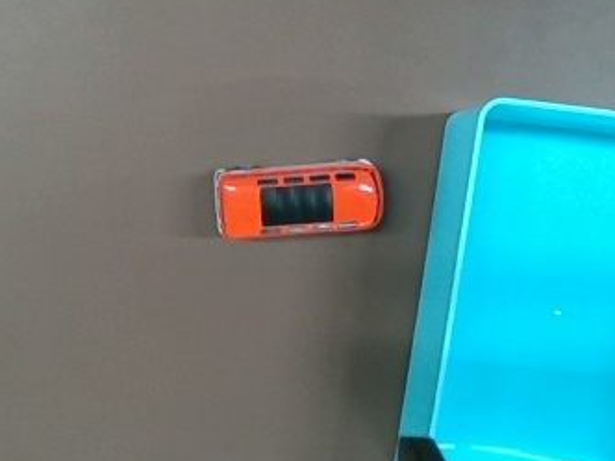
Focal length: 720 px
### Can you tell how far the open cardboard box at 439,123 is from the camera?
I can't see the open cardboard box here.

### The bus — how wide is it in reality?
0.049 m

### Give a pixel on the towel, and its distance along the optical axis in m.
I can't see the towel here.

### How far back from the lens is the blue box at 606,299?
0.558 m

